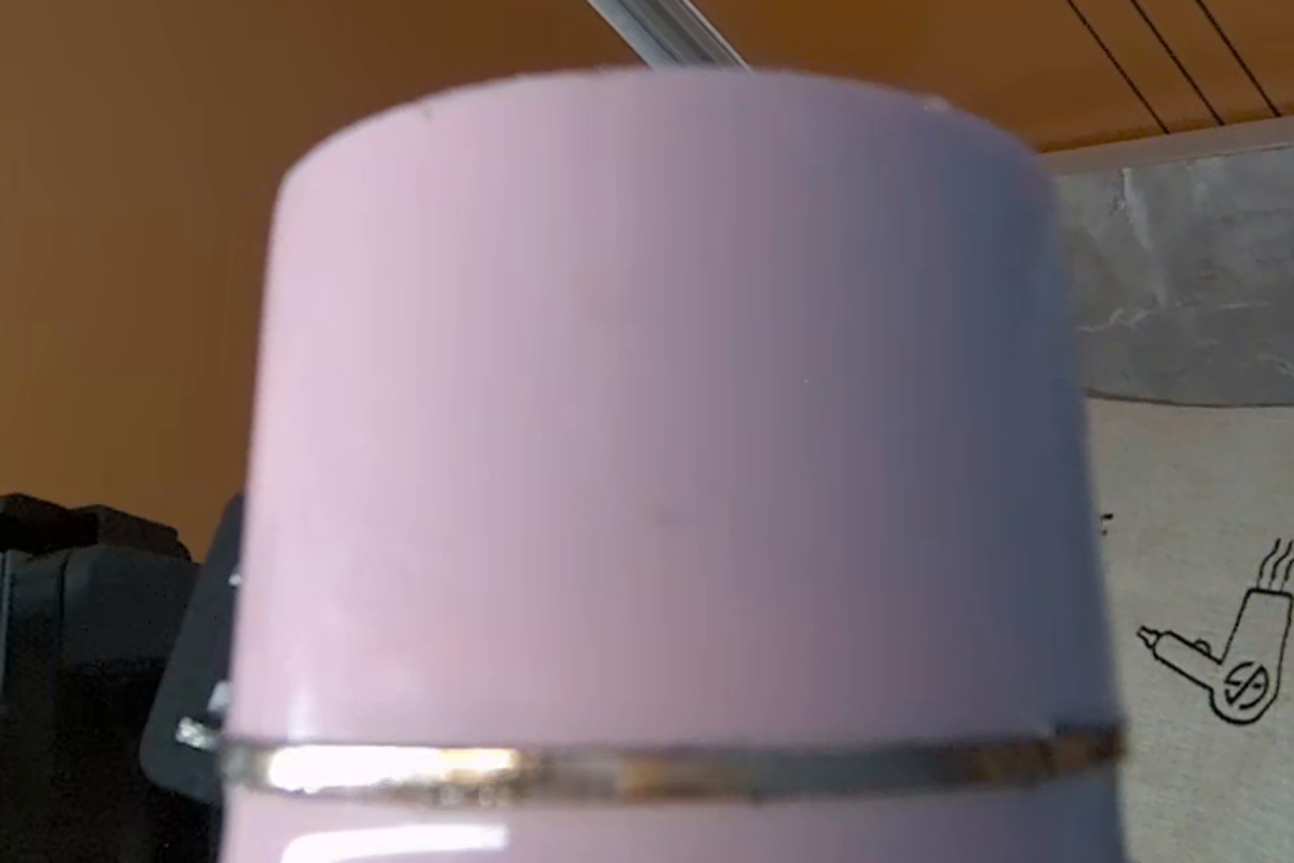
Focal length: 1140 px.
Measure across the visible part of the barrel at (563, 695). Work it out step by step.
True size ≈ 5.9 cm
Opposite edges: (220, 695), (1113, 695)
Apparent size = 1113 - 220 = 893 px
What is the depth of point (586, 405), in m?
0.066
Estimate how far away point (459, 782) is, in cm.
6.4
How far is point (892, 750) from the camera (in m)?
0.065
